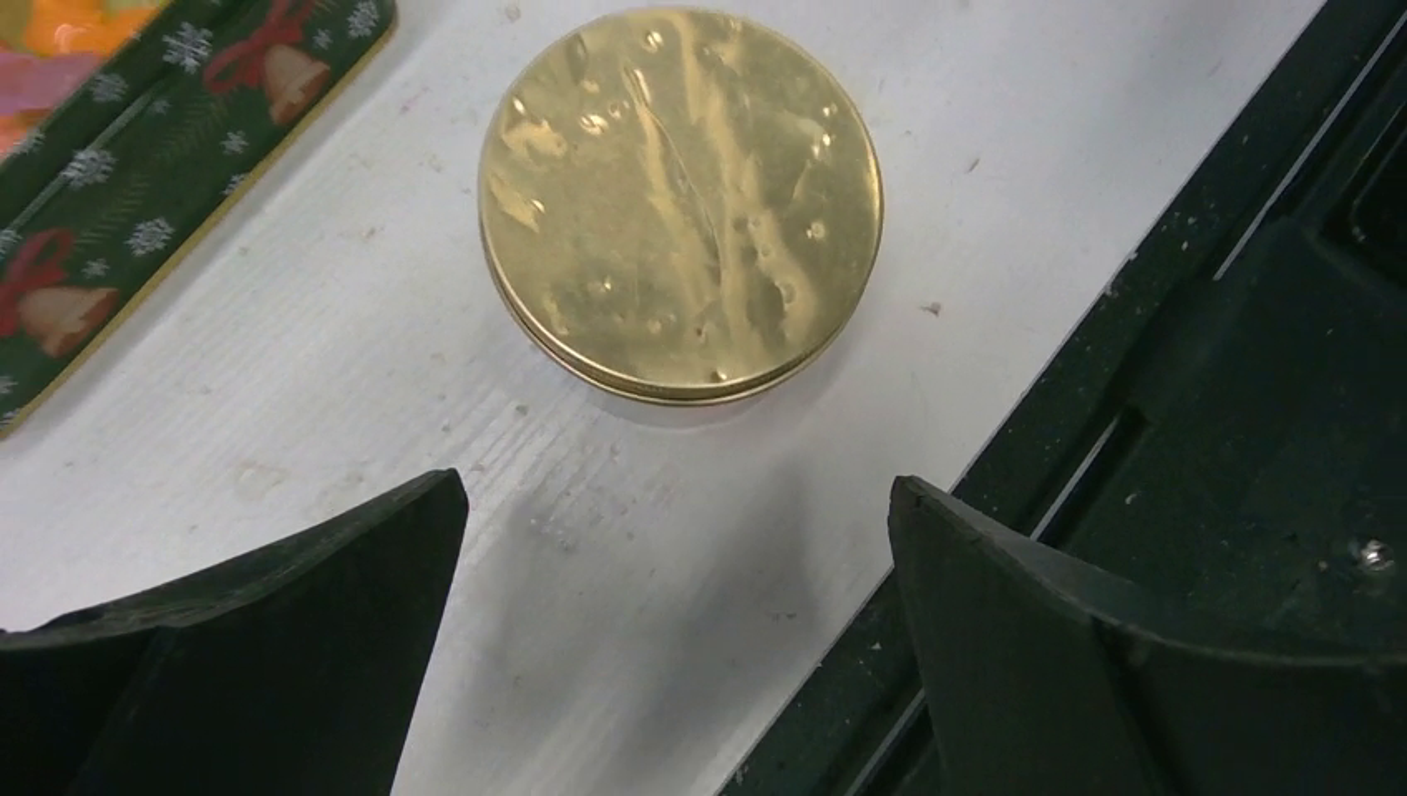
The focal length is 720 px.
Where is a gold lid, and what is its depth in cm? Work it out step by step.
Location: (681, 199)
Edges: (478, 206), (883, 206)
Apparent size = 883 − 478 = 405 px
Real size ≈ 8.1 cm
Depth = focal length × real size / apparent size = 720 × 8.1 / 405 = 14.4 cm
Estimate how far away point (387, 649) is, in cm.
11.3
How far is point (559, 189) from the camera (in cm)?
14.0
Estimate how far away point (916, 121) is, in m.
0.23
